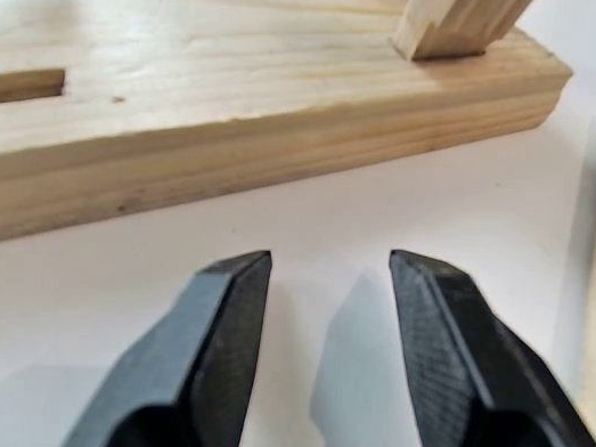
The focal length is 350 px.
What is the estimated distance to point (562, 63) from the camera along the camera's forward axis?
0.501 ft

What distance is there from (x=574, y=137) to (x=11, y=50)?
226 mm

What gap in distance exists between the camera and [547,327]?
0.334 ft

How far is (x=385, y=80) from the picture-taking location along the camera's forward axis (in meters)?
0.122

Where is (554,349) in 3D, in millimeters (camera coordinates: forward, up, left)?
(98, -38, -78)

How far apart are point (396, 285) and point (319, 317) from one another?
2.4cm

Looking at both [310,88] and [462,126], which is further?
[462,126]

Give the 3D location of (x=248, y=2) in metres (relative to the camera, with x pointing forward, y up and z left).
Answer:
(0.144, 0.086, 0.019)

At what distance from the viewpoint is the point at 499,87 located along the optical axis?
135mm

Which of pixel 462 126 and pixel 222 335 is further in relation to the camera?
pixel 462 126

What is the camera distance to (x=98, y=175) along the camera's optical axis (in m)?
0.098

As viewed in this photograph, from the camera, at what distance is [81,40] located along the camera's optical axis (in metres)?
0.116

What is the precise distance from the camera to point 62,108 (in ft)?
0.313

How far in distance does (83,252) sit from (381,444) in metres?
0.095

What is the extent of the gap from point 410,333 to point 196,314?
0.167 feet

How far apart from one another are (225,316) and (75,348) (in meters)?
0.048

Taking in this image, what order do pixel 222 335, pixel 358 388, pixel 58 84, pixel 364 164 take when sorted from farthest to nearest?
1. pixel 364 164
2. pixel 58 84
3. pixel 358 388
4. pixel 222 335

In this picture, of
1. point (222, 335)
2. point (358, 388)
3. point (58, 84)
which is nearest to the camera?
point (222, 335)

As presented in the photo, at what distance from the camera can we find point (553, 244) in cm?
12.3

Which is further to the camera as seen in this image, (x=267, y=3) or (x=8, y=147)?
(x=267, y=3)

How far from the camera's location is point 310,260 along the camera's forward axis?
0.357ft

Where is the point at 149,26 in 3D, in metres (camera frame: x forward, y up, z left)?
(0.125, 0.065, 0.049)

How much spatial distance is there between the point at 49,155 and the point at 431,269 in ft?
0.309
